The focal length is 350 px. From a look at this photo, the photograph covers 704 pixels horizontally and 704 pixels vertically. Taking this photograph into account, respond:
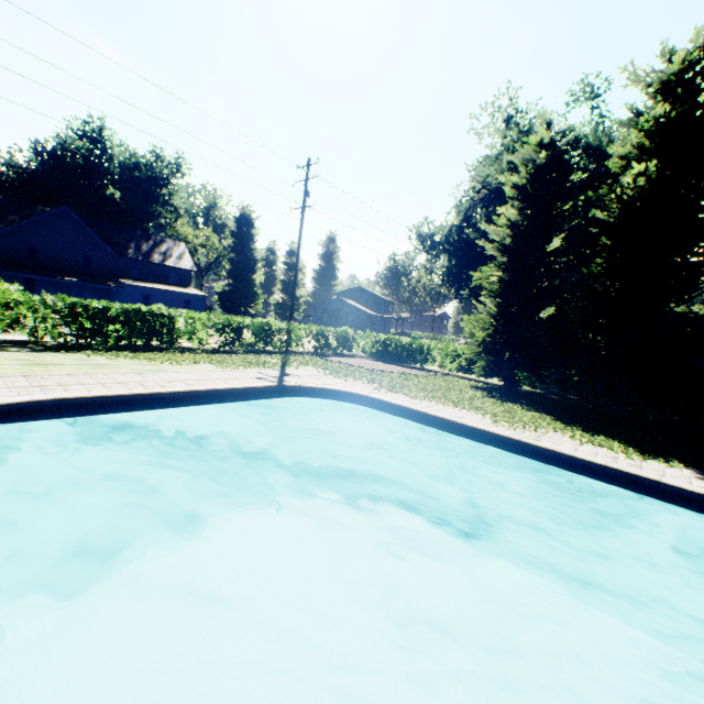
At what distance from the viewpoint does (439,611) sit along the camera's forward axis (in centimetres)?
631

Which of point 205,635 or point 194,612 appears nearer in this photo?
point 205,635

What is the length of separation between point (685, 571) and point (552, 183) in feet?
48.5

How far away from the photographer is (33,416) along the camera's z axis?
666cm

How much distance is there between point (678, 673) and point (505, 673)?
2807 mm

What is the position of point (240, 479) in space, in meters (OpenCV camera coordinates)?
(-3.32, 3.77, 10.45)

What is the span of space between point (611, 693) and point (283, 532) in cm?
629

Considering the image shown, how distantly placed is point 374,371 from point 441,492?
8408mm

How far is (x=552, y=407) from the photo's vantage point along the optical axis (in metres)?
13.3

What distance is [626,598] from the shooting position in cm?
697

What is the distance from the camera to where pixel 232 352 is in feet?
57.7

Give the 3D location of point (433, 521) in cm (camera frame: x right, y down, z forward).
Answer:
(220, 456, 945)

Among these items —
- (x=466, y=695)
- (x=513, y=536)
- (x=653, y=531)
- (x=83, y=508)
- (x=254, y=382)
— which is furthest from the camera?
(x=254, y=382)

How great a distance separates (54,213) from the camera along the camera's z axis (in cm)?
3941

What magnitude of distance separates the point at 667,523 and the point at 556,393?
12.8 m

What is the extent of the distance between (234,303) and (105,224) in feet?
67.0

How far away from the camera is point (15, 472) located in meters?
6.55

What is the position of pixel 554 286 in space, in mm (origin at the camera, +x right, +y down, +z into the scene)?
(8883, -2865, 15406)

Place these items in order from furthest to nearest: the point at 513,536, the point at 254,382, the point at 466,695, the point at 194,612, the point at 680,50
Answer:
the point at 680,50
the point at 254,382
the point at 513,536
the point at 194,612
the point at 466,695

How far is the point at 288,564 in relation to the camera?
7199mm

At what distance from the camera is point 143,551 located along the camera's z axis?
7.21m

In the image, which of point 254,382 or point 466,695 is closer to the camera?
point 466,695
